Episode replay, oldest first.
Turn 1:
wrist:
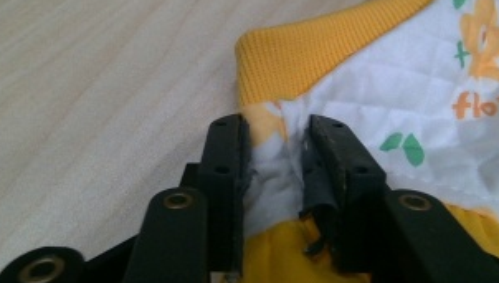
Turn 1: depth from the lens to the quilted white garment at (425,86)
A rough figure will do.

Roughly 10 centimetres

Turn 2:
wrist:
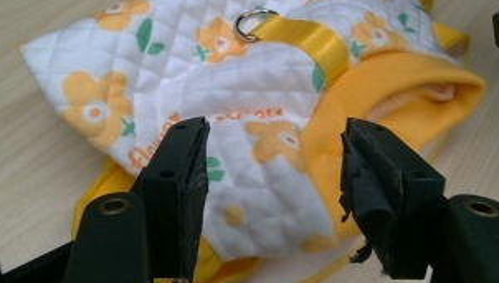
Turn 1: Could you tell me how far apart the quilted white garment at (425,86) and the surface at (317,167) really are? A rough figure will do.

Roughly 4 centimetres

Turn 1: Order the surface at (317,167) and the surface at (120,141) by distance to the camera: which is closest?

The surface at (317,167)

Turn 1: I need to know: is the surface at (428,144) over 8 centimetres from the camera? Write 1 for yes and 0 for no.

1

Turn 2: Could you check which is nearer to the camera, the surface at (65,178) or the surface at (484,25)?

The surface at (65,178)

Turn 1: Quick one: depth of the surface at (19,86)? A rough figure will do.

Roughly 12 centimetres

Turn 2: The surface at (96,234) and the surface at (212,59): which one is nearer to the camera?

The surface at (96,234)

